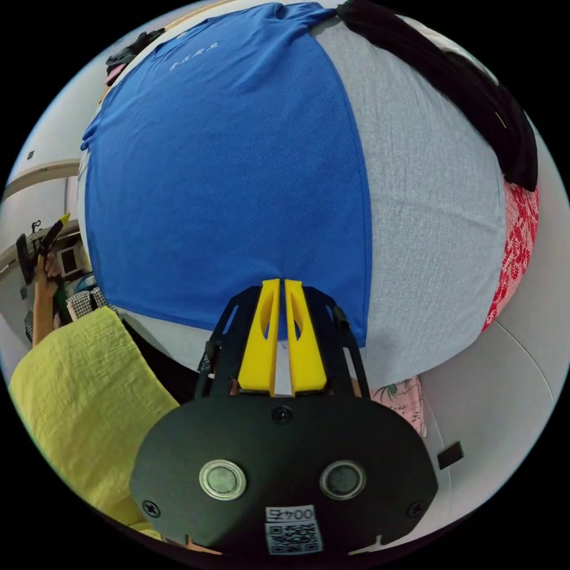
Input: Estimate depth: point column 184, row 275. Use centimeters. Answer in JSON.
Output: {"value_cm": 20.1}
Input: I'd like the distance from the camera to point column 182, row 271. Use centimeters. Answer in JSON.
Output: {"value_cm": 19.9}
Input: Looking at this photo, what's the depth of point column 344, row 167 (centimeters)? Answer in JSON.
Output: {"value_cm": 12.2}
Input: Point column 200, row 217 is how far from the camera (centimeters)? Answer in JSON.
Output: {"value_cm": 16.8}
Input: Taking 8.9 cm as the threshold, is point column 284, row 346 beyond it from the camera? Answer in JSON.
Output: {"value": true}
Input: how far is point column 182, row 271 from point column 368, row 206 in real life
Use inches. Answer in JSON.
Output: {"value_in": 9.2}
